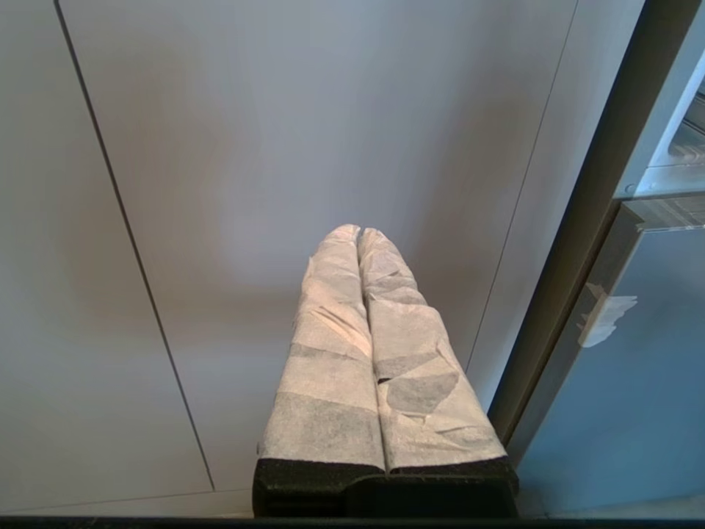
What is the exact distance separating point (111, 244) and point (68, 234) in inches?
1.72

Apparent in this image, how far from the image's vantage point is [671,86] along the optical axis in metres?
0.51

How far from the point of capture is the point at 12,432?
0.70 m

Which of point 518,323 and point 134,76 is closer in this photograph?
point 134,76

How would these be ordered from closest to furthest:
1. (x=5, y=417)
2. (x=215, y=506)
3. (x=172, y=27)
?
(x=172, y=27), (x=5, y=417), (x=215, y=506)

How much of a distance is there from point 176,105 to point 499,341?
0.58 metres

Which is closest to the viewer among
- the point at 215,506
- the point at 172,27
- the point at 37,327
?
the point at 172,27

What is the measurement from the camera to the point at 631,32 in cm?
48.5

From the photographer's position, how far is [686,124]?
0.56 metres

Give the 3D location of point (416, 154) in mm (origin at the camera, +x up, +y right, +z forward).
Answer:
(118, 66, 521)

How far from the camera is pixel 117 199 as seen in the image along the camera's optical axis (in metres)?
0.48

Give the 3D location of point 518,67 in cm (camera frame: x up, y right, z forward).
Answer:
(19.2, 15.9, 48.2)

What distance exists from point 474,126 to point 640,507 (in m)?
1.04

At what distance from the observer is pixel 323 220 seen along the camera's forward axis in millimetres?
550

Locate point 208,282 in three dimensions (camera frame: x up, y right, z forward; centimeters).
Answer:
(-2.1, -17.9, 57.8)

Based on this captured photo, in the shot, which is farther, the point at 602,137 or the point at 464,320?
the point at 464,320

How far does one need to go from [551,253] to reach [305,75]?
1.467 feet

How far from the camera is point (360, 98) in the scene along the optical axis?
0.47 metres

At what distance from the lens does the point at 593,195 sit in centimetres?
61.1

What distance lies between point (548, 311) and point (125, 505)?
2.832 feet

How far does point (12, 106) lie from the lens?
15.82 inches

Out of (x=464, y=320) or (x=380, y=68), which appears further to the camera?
(x=464, y=320)

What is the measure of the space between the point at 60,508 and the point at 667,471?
46.92 inches
